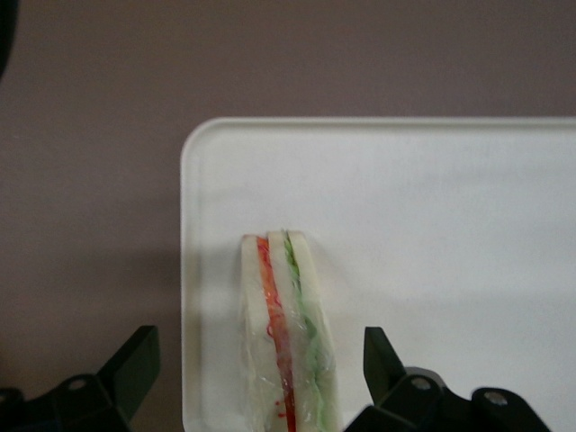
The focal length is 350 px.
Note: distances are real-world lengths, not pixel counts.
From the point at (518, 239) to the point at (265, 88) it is 22.3 centimetres.
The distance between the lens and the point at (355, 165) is 26.4 centimetres.
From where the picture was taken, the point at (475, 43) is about 25.7 centimetres away.
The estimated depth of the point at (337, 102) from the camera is 26.5 centimetres.
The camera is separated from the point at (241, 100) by 26.9 centimetres.
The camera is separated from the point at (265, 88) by 26.7 centimetres.
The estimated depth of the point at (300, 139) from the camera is 26.5 centimetres.
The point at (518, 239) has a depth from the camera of 26.0 centimetres.
